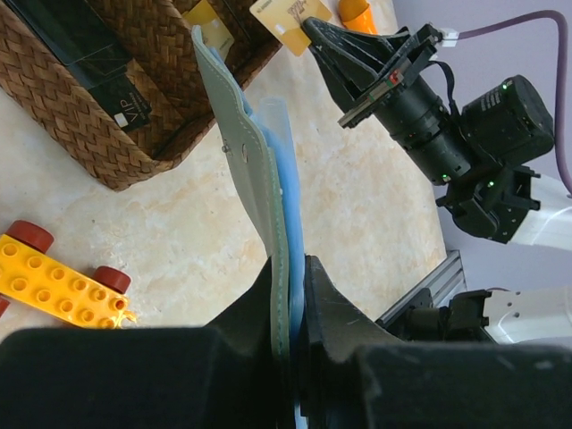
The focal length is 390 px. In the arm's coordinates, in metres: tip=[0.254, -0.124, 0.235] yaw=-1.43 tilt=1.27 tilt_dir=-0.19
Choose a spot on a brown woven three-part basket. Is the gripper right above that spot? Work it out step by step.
Brown woven three-part basket: at (44, 98)
Where the gripper would land: (101, 288)
Error right in the image ~ -0.059 m
Error up in the image ~ 0.121 m
Image right, in the arm's axes = (cos(yaw), sin(yaw)) = (cos(-1.43), sin(-1.43)) = (0.140, -0.990)
Image up, in the arm's axes = (-sin(yaw), cos(yaw)) = (0.990, 0.140)
Move = error right * image right + error up * image up = -0.059 * (0.140, -0.990) + 0.121 * (0.990, 0.140) = (0.112, 0.075) m
Goal = tip + move = (0.254, -0.124) + (0.112, 0.075) = (0.366, -0.049) m
Length of the move = sqrt(0.112**2 + 0.075**2) = 0.135 m
Lined up (within 0.02 m)? 0.135 >= 0.02, so no
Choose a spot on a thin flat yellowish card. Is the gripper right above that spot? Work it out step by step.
Thin flat yellowish card: at (290, 20)
Where the gripper would land: (101, 288)
Error right in the image ~ 0.089 m
Error up in the image ~ 0.226 m
Image right, in the arm's axes = (cos(yaw), sin(yaw)) = (cos(-1.43), sin(-1.43)) = (0.140, -0.990)
Image up, in the arm's axes = (-sin(yaw), cos(yaw)) = (0.990, 0.140)
Move = error right * image right + error up * image up = 0.089 * (0.140, -0.990) + 0.226 * (0.990, 0.140) = (0.236, -0.056) m
Goal = tip + move = (0.254, -0.124) + (0.236, -0.056) = (0.490, -0.180) m
Length of the move = sqrt(0.236**2 + (-0.056)**2) = 0.243 m
Lined up (within 0.02 m)? 0.243 >= 0.02, so no
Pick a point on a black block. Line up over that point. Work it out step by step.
Black block: at (88, 54)
Where the gripper would land: (101, 288)
Error right in the image ~ -0.029 m
Error up in the image ~ 0.188 m
Image right, in the arm's axes = (cos(yaw), sin(yaw)) = (cos(-1.43), sin(-1.43)) = (0.140, -0.990)
Image up, in the arm's axes = (-sin(yaw), cos(yaw)) = (0.990, 0.140)
Move = error right * image right + error up * image up = -0.029 * (0.140, -0.990) + 0.188 * (0.990, 0.140) = (0.182, 0.055) m
Goal = tip + move = (0.254, -0.124) + (0.182, 0.055) = (0.436, -0.069) m
Length of the move = sqrt(0.182**2 + 0.055**2) = 0.190 m
Lined up before moving (within 0.02 m)? 0.190 >= 0.02, so no
